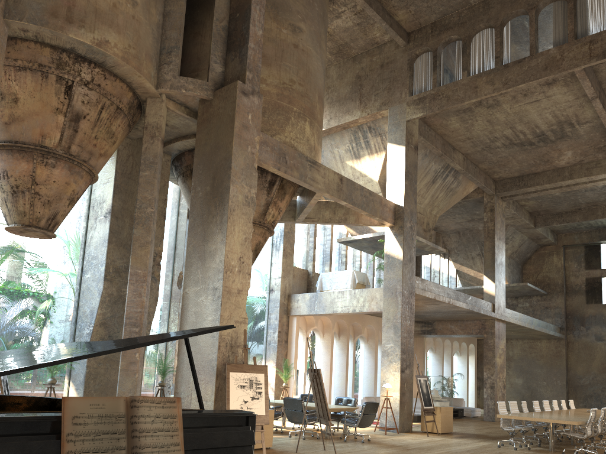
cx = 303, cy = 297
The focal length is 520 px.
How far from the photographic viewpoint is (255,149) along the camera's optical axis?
30.8 feet

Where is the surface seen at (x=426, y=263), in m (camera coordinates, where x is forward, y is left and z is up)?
(25.48, -6.08, 1.63)

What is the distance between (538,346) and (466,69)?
17.9 meters

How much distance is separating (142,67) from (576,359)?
2515cm

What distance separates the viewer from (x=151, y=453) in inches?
61.9

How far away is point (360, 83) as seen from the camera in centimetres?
1631

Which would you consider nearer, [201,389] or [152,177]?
[201,389]

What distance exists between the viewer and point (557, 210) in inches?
934

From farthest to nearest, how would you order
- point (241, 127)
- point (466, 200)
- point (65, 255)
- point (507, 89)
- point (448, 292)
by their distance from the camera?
point (65, 255)
point (466, 200)
point (448, 292)
point (507, 89)
point (241, 127)

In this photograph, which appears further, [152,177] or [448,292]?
[448,292]

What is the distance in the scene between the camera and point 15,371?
1.50 metres

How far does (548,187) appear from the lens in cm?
1951

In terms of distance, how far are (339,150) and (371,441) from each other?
10026mm

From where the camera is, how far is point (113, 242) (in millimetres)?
10989

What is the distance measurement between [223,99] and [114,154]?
330 centimetres

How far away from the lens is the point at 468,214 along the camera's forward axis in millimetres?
23170

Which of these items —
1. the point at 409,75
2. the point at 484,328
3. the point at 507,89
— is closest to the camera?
the point at 507,89

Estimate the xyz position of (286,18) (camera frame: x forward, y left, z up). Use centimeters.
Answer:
(1187, 37, 638)

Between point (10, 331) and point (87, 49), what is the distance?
118 ft

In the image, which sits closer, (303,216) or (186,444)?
(186,444)

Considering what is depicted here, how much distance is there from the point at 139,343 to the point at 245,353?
6712 mm

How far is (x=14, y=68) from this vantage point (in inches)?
321

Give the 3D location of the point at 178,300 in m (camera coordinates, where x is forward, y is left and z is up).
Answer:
(14.50, 3.47, -0.09)
